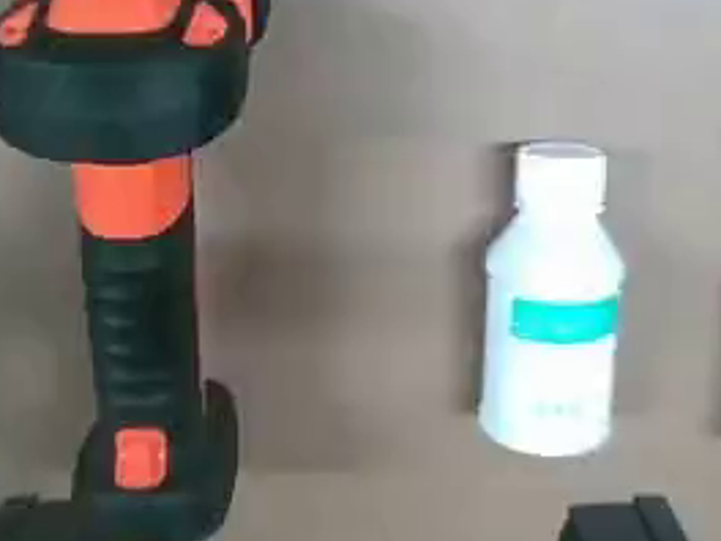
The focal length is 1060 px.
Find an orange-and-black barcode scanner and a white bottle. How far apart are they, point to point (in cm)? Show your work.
Orange-and-black barcode scanner: at (121, 42), depth ≈ 26.5 cm
White bottle: at (553, 263), depth ≈ 33.9 cm
Gap across the image ≈ 13.3 cm
Depth gap = 33.9 - 26.5 = 7.4 cm
Distance = √(gap across the image² + depth gap²) = √(13.3² + 7.4²) = 15.2 cm
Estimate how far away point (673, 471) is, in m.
0.401
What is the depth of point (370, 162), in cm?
36.7
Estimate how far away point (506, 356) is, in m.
0.348
